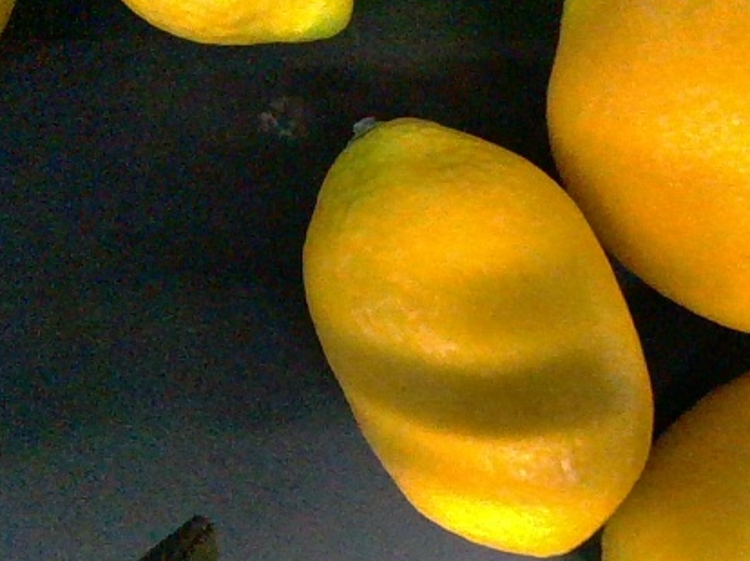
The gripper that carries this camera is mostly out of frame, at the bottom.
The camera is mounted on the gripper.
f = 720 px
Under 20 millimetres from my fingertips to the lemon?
No

